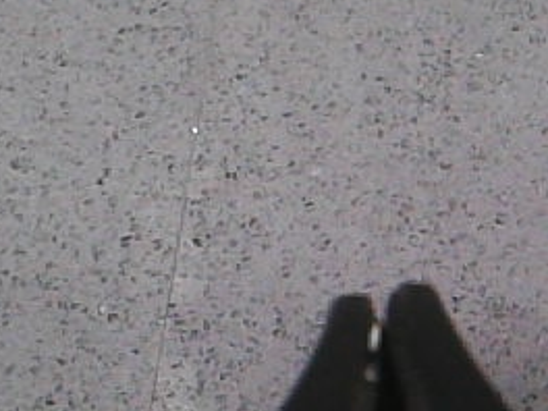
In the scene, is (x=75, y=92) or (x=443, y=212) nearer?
(x=443, y=212)

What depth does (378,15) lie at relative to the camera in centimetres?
35.6

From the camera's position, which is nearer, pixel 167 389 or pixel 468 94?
pixel 167 389

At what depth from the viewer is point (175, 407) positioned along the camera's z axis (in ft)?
1.02

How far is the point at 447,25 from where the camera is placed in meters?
0.35

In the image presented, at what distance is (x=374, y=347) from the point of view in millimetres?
100

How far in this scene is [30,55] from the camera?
358mm

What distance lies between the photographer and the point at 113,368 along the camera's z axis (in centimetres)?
31.6

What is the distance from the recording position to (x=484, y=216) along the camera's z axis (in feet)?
1.07

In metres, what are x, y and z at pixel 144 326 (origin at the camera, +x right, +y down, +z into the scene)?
(-0.038, 0.036, 0.320)

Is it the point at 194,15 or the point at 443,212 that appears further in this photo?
the point at 194,15

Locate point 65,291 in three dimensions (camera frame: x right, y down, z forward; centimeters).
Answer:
(-6.3, 2.6, 32.6)

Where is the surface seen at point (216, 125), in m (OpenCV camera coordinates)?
(-0.019, -0.027, 0.344)

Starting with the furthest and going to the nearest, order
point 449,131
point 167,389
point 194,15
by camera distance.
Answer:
1. point 194,15
2. point 449,131
3. point 167,389

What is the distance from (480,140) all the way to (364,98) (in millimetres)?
42

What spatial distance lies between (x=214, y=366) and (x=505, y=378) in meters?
0.09

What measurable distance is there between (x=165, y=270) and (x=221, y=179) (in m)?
0.03

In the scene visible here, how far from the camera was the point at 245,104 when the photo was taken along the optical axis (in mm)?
346

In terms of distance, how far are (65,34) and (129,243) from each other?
3.23 inches

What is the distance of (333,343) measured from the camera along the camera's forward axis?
0.10 m

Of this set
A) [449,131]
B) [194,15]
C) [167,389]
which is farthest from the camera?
[194,15]

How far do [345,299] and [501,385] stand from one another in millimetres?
205
